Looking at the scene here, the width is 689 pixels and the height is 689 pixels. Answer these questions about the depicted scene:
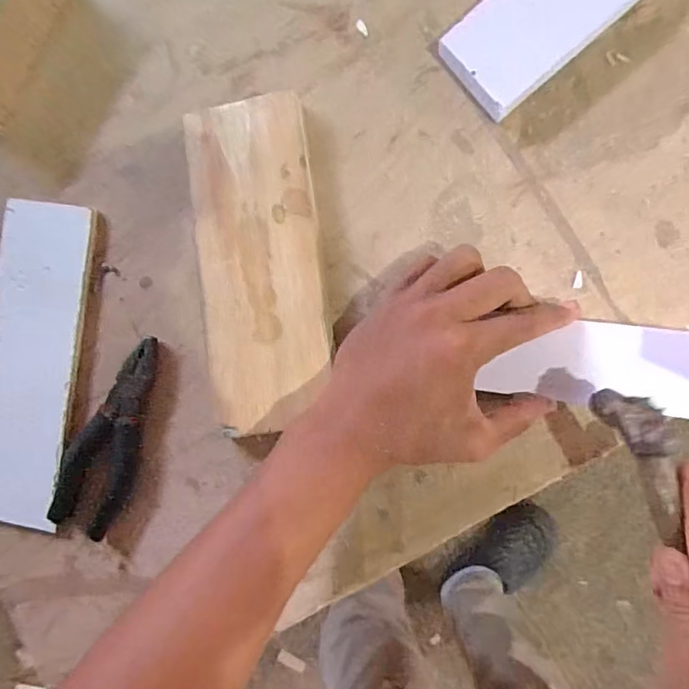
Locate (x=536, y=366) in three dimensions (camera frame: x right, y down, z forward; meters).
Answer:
(0.119, 0.014, 0.327)

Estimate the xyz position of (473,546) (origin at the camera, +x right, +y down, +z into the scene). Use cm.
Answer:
(26.2, 41.0, 107.9)

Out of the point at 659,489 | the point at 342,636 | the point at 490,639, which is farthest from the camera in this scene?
the point at 490,639

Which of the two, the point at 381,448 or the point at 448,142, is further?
the point at 448,142

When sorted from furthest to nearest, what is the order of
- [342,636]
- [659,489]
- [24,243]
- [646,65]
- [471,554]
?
[471,554] > [342,636] > [24,243] > [646,65] > [659,489]

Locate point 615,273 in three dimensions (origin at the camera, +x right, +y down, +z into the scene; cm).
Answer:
(17.2, -4.5, 33.7)

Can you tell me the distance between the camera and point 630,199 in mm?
335

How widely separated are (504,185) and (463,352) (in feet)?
0.438

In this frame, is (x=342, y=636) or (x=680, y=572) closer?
(x=680, y=572)

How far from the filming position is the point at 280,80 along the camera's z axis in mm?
370

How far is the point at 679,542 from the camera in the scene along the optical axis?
27.6cm

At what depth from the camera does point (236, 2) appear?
376 mm

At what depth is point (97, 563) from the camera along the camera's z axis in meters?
0.393

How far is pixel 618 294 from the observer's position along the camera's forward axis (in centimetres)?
33.6

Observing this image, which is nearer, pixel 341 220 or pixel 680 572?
pixel 680 572

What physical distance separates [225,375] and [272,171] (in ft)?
0.462

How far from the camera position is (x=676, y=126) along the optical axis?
332 mm

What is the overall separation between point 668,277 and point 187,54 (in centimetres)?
35.9

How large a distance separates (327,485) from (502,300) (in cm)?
14.2

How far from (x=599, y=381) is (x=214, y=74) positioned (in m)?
0.331

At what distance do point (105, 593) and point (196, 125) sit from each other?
1.135ft

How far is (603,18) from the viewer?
1.050 ft

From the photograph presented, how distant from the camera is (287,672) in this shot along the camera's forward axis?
1.205 meters
